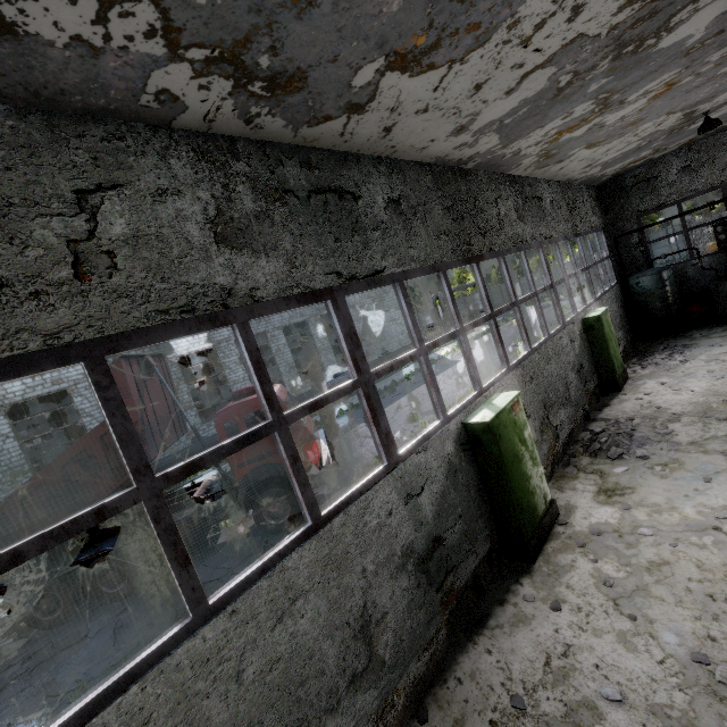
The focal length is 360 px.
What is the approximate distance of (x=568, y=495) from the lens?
7219 mm

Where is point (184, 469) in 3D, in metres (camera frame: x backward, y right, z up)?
(-3.12, -1.54, -0.91)

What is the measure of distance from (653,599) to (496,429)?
277 cm

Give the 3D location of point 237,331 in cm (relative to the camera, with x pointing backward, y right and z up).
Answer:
(-367, -127, 33)

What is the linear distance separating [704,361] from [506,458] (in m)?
9.98

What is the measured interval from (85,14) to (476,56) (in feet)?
12.1

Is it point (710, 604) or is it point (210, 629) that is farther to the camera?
point (710, 604)

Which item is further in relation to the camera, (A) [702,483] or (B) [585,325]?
(B) [585,325]

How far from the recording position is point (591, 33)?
437 cm

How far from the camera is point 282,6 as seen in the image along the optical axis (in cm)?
267

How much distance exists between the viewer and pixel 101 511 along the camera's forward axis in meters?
2.70

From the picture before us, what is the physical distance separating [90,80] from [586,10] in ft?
16.1

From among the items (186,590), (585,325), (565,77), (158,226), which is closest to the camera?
(186,590)

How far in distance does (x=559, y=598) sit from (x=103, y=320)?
6.44 meters

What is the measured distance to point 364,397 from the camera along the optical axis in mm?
4672

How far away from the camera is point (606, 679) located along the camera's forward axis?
397cm

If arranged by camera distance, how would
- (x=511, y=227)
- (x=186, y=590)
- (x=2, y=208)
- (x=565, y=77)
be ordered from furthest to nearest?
(x=511, y=227)
(x=565, y=77)
(x=186, y=590)
(x=2, y=208)

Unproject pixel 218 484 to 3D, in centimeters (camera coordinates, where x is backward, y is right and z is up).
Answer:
(-1087, -433, -362)

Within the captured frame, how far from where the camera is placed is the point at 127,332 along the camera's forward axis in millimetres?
3006

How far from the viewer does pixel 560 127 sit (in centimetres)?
720

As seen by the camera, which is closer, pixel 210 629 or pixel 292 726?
pixel 210 629

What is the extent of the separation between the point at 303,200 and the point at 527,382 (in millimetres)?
6045

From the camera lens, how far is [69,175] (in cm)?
288
